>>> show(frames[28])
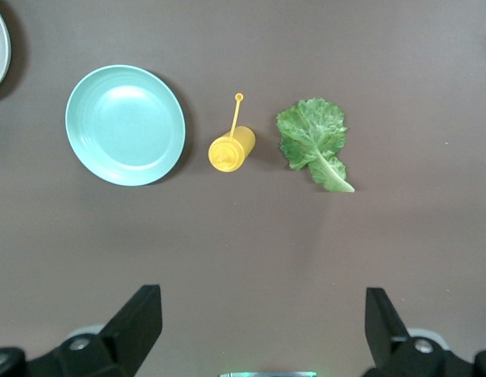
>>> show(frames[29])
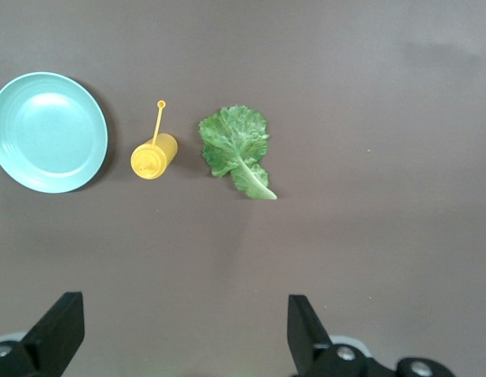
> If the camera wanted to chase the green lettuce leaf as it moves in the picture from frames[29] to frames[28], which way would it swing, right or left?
right
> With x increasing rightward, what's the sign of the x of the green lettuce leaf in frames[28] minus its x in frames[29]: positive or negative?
positive
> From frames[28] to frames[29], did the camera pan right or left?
right
